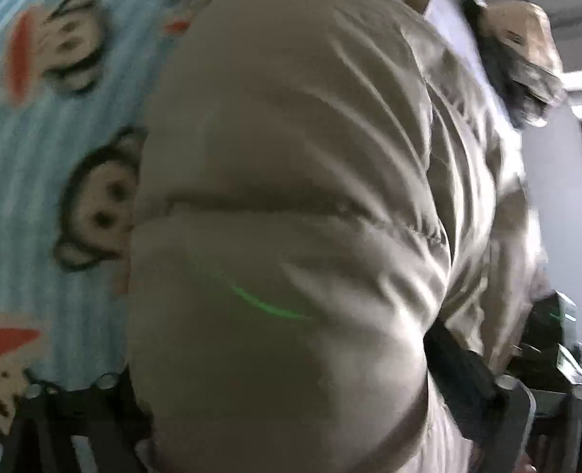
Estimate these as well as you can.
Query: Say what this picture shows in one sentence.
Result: A close-up from a gripper's camera of a puffy beige padded item, probably a jacket, on a blue surface with cartoon monkey prints.
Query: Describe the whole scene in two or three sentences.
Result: A puffy, beige-grey padded item that looks like a jacket fills most of the view, resting on a light blue surface printed with cartoon monkey faces. Dark gripper parts show along the bottom corners and right side, and a short green streak of light falls on the fabric. A grey surface and some blurry dark and brown items are visible at the upper right.
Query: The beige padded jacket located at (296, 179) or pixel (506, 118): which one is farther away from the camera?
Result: Pixel (506, 118).
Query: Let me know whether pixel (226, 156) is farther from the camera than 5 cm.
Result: Yes.
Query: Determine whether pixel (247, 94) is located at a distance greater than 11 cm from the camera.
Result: No.
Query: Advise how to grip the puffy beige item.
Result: Pinch a fold of the fabric firmly.
